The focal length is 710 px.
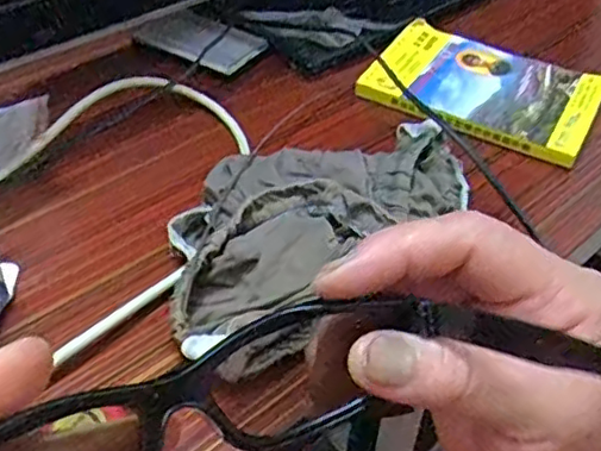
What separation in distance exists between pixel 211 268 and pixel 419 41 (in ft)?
1.165

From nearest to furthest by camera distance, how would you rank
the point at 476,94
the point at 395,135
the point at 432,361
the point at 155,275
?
the point at 432,361, the point at 155,275, the point at 395,135, the point at 476,94

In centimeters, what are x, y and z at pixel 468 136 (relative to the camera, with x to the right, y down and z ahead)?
(13.7, -7.3, 57.5)

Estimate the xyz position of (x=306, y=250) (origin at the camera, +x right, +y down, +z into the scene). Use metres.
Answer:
(0.004, 0.015, 0.411)

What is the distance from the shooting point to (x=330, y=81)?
2.012 feet

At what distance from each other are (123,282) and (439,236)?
278mm

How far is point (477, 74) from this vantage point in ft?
2.072

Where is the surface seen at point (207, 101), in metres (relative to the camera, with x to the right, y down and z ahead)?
(-0.072, -0.097, 0.569)

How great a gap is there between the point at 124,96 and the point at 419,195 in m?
0.243

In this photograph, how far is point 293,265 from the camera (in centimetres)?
40.7

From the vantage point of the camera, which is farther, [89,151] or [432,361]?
[89,151]

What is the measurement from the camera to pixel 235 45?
0.634 meters

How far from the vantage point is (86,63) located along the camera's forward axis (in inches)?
25.37

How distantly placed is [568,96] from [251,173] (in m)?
0.303

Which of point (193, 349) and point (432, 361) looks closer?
point (432, 361)

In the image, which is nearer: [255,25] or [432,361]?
[432,361]

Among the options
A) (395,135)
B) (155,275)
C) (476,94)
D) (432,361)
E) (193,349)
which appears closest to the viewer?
(432,361)

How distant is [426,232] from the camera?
0.207m

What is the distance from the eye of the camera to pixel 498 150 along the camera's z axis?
0.568 m

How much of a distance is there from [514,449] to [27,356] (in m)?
0.138

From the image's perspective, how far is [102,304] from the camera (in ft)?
1.397

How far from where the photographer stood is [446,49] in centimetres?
65.4

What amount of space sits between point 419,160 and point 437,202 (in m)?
0.044
